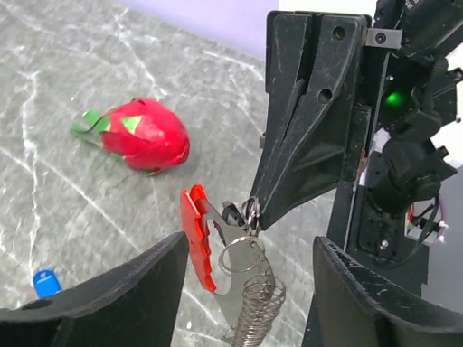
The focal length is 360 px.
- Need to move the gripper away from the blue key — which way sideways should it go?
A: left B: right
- B
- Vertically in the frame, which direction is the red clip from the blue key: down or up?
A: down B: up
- B
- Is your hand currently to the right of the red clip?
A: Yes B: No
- A
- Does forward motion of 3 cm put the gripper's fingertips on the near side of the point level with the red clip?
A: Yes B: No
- A
